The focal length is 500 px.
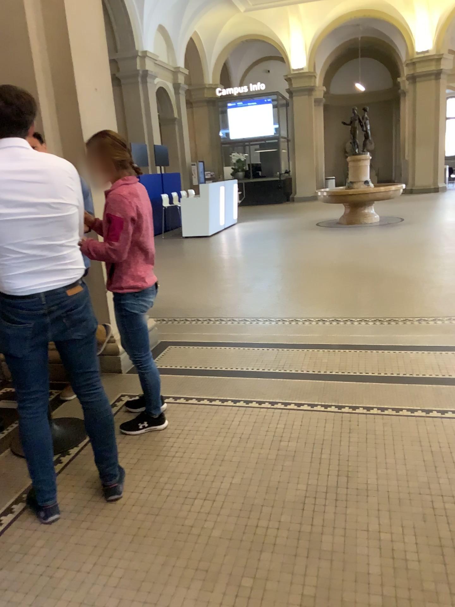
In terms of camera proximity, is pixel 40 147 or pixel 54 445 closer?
pixel 40 147

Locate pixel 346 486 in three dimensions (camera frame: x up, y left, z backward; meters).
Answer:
(-0.83, -0.53, -2.28)

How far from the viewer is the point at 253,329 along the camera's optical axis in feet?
14.8

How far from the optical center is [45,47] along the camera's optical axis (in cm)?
329

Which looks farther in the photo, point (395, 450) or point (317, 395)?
point (317, 395)

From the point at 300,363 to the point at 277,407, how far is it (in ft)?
2.30

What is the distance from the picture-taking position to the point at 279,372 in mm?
3600

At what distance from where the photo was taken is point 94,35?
346 cm

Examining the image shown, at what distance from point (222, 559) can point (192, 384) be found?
1.66 m

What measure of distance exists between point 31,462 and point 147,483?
549mm

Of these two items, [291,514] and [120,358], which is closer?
[291,514]

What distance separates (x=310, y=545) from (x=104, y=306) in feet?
8.31

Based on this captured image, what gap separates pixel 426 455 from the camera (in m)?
2.46

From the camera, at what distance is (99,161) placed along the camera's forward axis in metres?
2.46

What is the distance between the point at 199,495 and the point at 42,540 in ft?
2.21

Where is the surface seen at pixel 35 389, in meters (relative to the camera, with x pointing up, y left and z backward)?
(-0.36, 0.80, -2.10)

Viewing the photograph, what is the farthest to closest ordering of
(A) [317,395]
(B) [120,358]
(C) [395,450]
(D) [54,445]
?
(B) [120,358] > (A) [317,395] > (D) [54,445] > (C) [395,450]

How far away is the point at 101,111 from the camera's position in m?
3.53

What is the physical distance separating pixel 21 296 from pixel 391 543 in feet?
5.67

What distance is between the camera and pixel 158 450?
2.68 meters

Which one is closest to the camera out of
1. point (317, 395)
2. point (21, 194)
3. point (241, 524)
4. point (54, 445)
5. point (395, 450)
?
point (21, 194)

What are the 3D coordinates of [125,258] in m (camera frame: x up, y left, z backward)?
(0.22, 0.52, -2.55)

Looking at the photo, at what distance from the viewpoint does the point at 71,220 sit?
203 cm
